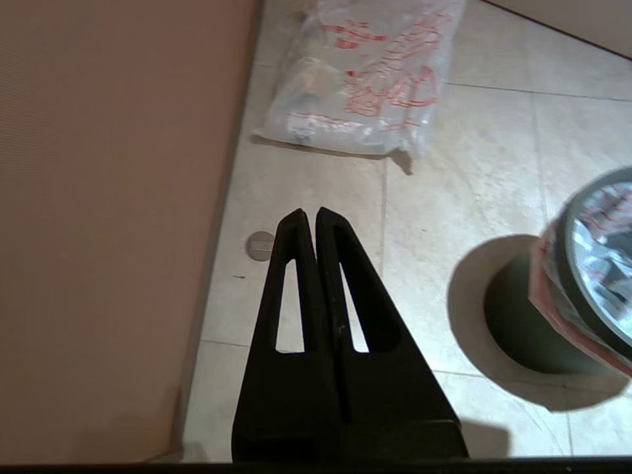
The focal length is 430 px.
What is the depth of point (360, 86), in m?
0.832
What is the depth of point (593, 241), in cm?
58.6
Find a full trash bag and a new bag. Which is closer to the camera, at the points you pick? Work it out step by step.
Full trash bag: pixel (363, 79), depth ≈ 83.3 cm
New bag: pixel (629, 263), depth ≈ 60.1 cm
Depths: 60.1 < 83.3
Closer to the camera: new bag
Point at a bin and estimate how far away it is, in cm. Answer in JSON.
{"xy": [517, 316], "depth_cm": 62.9}
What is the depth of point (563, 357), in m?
0.589
